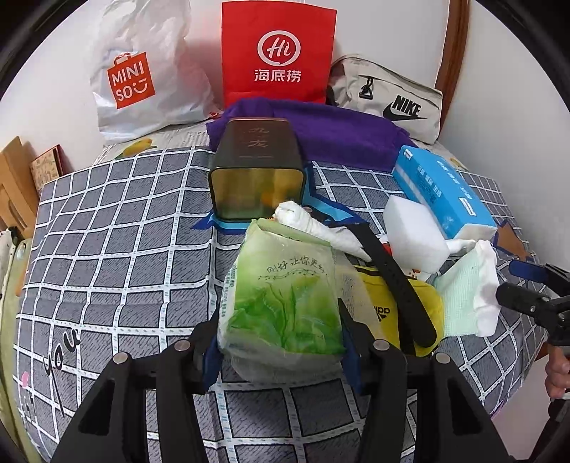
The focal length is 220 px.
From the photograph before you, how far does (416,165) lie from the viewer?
22.8cm

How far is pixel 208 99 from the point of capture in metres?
0.359

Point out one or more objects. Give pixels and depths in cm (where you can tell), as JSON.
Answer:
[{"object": "dark tin box", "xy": [257, 171], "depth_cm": 16.4}, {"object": "red paper bag", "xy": [278, 53]}, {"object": "black strap", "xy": [395, 281], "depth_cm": 14.8}, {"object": "white Miniso bag", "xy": [143, 71]}, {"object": "green tissue pack", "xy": [281, 303], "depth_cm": 9.0}, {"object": "rolled white cloth", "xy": [314, 221], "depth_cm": 17.2}]

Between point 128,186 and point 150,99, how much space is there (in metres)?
0.186

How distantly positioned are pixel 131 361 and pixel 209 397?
0.221 feet

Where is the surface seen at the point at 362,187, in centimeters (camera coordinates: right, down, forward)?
(10.4, -7.6, 25.6)

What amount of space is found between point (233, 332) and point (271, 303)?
0.065 ft

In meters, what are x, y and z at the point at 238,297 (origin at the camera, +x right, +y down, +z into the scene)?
(-0.018, 0.021, 0.089)

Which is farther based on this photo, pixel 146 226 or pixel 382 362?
pixel 146 226

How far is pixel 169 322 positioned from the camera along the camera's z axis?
0.438 ft

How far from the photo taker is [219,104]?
0.398 metres

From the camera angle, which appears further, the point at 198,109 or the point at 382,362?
the point at 198,109

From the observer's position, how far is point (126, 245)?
17.6 cm

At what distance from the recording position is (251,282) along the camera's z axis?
0.094 meters

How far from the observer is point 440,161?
9.05 inches

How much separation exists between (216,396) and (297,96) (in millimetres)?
510

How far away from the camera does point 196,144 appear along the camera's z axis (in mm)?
309

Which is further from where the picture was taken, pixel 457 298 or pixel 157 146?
pixel 157 146
